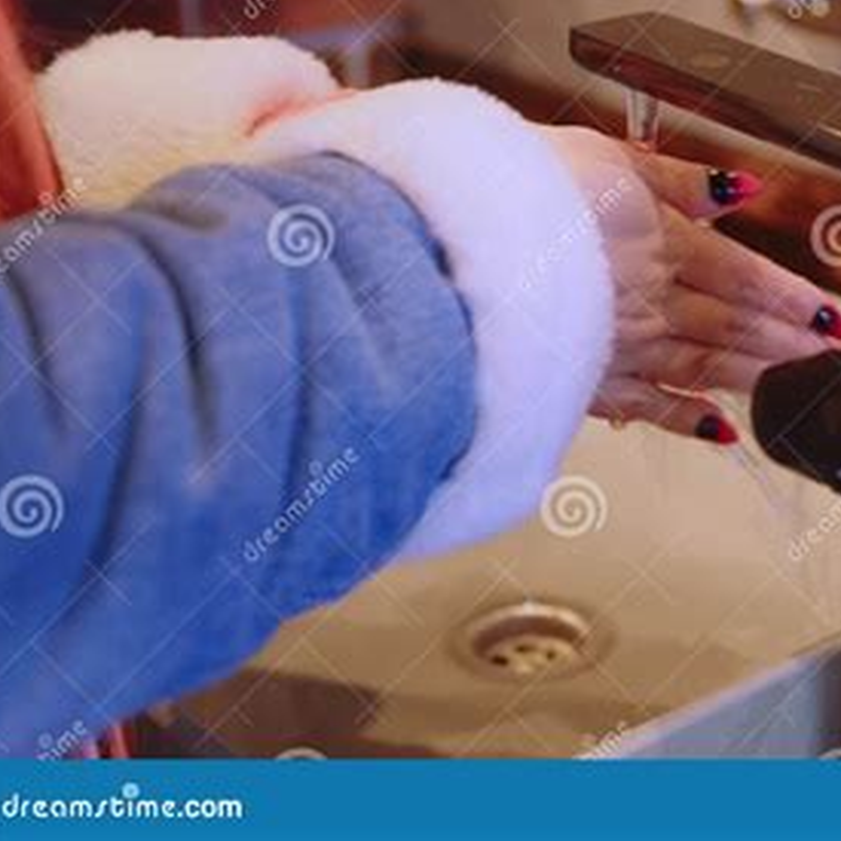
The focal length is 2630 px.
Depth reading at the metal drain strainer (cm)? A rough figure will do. About 117 centimeters.
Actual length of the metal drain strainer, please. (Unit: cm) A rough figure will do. About 7 centimeters.
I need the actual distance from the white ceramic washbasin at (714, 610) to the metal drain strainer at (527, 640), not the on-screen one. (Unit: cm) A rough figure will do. About 8 centimeters.
